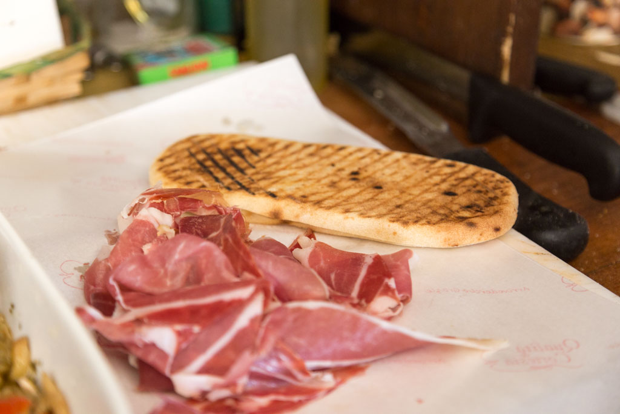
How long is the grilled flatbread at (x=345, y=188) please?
0.245 m
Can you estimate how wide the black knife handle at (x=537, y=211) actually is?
0.028 m
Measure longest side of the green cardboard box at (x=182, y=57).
0.100 m
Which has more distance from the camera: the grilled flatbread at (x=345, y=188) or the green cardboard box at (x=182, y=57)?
the green cardboard box
